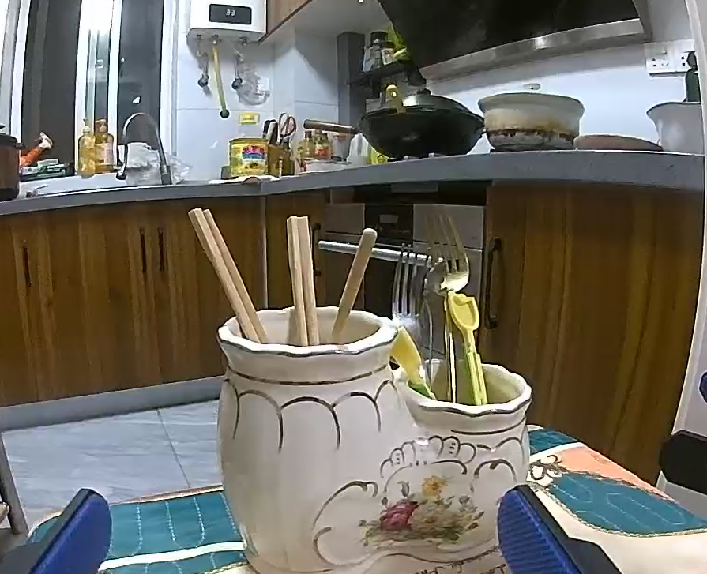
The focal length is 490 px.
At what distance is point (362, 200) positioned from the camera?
1.17 m

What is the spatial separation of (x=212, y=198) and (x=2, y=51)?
1206 millimetres

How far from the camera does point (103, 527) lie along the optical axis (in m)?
0.09

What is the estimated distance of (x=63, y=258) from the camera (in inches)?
54.22

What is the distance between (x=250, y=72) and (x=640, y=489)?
7.451 feet

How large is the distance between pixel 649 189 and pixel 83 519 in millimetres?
655

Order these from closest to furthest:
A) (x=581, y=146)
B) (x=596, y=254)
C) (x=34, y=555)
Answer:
(x=34, y=555), (x=596, y=254), (x=581, y=146)

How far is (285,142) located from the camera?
206.1 centimetres

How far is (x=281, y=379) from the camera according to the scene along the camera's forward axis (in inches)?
7.81

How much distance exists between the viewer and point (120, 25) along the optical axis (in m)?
1.92

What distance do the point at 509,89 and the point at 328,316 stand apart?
141.8 centimetres

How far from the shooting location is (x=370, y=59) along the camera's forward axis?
1.84 m

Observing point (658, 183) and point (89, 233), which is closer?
point (658, 183)

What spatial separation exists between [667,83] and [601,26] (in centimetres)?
22.0

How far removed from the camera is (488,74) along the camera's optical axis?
1471 millimetres

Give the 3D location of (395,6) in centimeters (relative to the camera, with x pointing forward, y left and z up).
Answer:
(148.6, -16.8, 98.1)

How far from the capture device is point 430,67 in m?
1.61

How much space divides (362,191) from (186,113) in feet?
4.26

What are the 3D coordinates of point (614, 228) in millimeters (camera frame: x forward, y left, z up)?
(589, -353, 90)

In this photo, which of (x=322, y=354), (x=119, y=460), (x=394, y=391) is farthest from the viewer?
(x=119, y=460)

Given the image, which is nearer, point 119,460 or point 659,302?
point 659,302

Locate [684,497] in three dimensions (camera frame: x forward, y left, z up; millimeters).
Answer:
(393, -362, -202)
